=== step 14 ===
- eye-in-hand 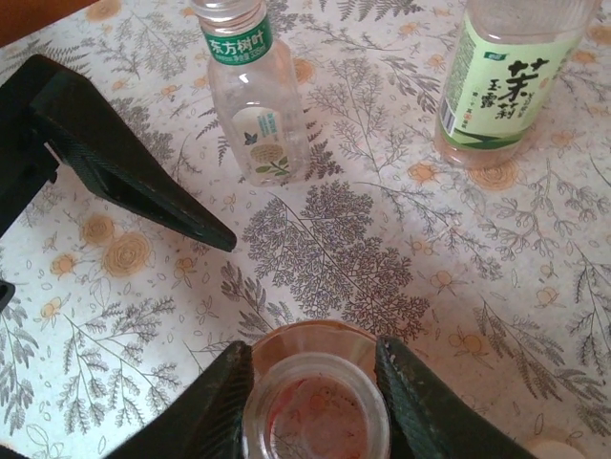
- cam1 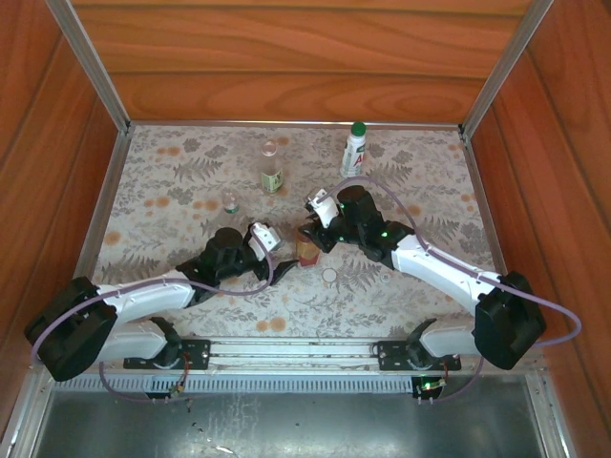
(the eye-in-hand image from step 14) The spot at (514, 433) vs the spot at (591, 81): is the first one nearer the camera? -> Yes.
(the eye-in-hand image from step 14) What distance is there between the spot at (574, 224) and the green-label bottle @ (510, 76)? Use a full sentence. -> The direct distance between the spot at (574, 224) and the green-label bottle @ (510, 76) works out to 0.13 metres.
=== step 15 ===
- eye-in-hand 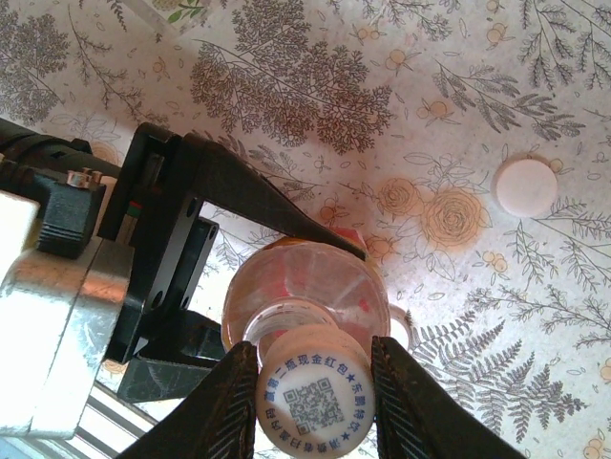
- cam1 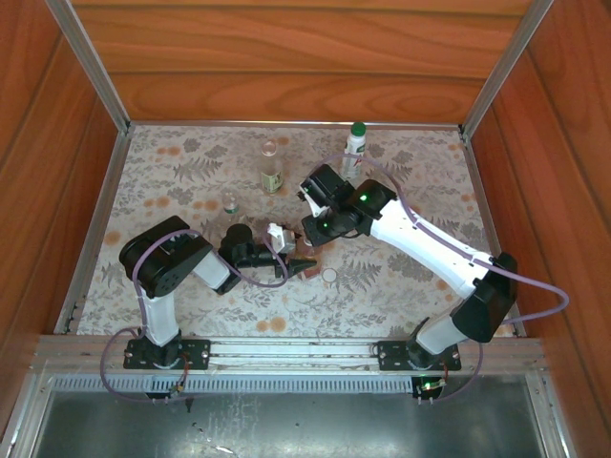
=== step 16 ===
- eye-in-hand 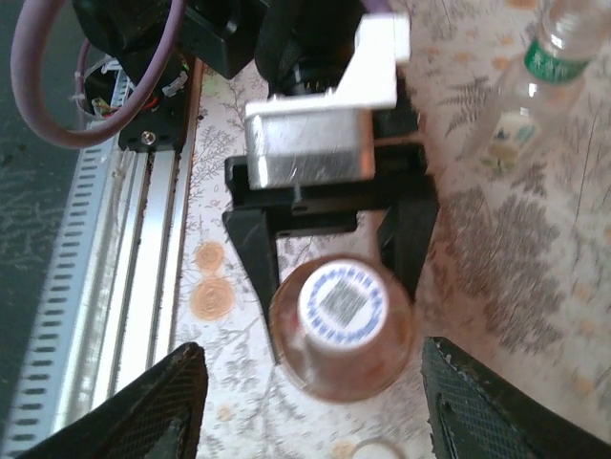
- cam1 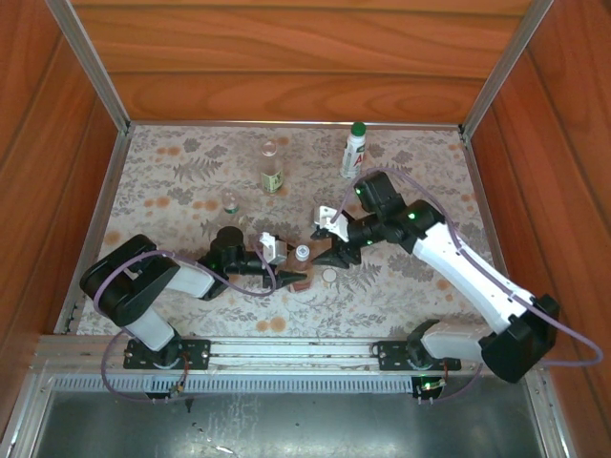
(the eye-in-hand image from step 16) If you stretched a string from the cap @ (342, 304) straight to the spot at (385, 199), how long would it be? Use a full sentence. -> A string stretched from the cap @ (342, 304) to the spot at (385, 199) would measure 0.08 metres.
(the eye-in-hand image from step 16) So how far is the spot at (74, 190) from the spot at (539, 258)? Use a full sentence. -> distance from the spot at (74, 190) to the spot at (539, 258) is roughly 0.46 metres
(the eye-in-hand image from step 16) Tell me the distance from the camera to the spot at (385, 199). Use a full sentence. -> The spot at (385, 199) appears at a camera distance of 0.18 metres.
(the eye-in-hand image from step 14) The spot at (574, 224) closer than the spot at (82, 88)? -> No.
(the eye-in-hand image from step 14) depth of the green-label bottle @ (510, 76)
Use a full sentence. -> From where the picture was taken, the green-label bottle @ (510, 76) is about 0.22 metres away.
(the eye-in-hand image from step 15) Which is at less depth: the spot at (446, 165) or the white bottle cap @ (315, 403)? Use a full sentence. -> For the spot at (446, 165) versus the white bottle cap @ (315, 403), closer to the camera is the white bottle cap @ (315, 403).
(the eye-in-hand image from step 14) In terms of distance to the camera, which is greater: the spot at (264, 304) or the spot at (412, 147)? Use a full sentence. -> Of the spot at (264, 304) and the spot at (412, 147), the one farther from the camera is the spot at (412, 147).
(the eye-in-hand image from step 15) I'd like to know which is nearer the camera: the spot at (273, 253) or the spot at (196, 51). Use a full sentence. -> Looking at the spot at (273, 253) and the spot at (196, 51), what sits nearer the lens is the spot at (273, 253).
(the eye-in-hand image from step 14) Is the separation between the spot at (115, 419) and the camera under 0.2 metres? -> No.
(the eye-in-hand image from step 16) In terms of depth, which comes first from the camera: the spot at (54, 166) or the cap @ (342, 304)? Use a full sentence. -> Of the spot at (54, 166) and the cap @ (342, 304), the shallower in depth is the cap @ (342, 304).
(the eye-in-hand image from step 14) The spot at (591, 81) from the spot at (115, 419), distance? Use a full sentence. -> The straight-line distance between the spot at (591, 81) and the spot at (115, 419) is 0.47 metres.
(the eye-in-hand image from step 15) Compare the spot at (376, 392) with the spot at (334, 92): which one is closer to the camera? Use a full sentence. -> Between the spot at (334, 92) and the spot at (376, 392), the nearer to the camera turns out to be the spot at (376, 392).
